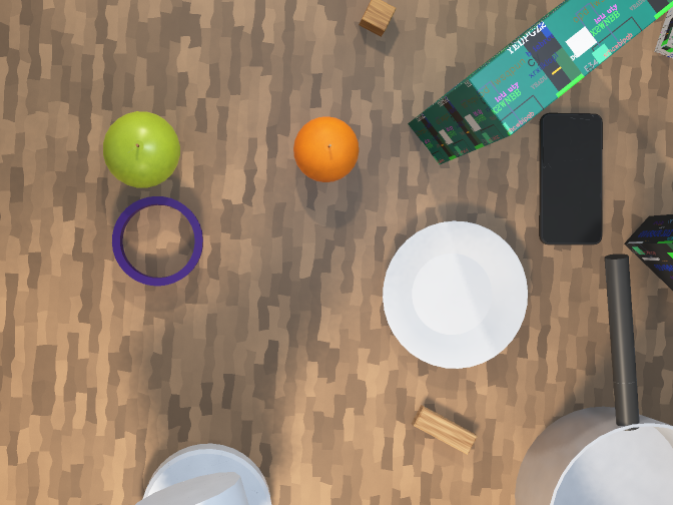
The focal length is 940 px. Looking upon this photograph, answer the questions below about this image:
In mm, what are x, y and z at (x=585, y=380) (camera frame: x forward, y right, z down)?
(1033, 272, 139)

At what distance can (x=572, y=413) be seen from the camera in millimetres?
1027

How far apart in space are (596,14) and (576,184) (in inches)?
11.54

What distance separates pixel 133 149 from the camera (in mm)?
910

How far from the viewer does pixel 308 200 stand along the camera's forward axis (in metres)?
0.999

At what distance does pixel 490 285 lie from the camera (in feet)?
3.336

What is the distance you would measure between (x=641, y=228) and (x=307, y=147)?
1.238ft

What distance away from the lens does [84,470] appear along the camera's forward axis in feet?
3.199

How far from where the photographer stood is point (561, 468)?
3.021 feet

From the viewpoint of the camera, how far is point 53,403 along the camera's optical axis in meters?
0.971

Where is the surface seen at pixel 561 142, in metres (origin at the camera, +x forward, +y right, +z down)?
(1.020, 0.243, -0.119)

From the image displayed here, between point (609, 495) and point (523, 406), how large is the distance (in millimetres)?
136

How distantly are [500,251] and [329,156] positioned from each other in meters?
0.215

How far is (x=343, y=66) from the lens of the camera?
1.003 m

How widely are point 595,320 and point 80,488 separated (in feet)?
1.902

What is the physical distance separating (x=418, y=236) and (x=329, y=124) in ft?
0.501

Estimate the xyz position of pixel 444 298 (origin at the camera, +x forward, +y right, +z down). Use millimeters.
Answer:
(1011, 116, 49)

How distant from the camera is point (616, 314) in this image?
35.35 inches
